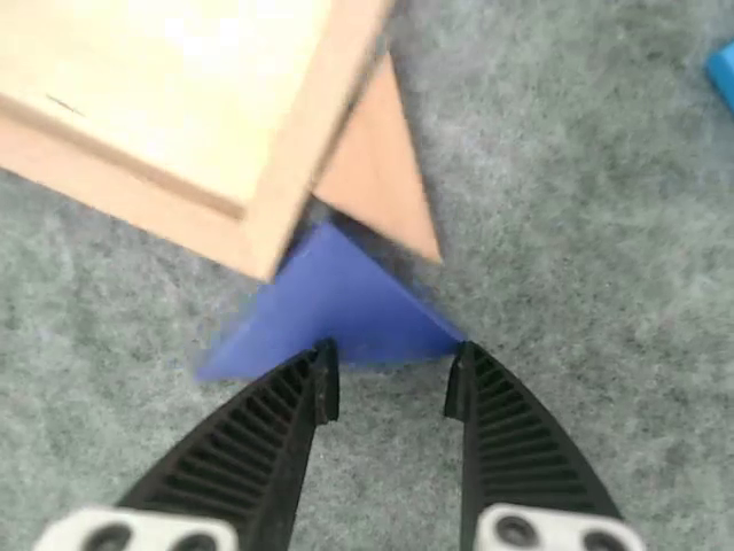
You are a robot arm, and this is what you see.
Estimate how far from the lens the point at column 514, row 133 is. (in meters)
approximately 0.125 m
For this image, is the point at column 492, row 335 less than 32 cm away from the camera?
yes
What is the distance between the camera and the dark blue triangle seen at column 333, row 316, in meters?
approximately 0.120 m
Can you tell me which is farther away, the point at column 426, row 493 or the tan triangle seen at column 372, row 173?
the point at column 426, row 493
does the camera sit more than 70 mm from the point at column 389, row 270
yes
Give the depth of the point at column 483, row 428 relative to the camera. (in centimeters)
approximately 9.6 cm
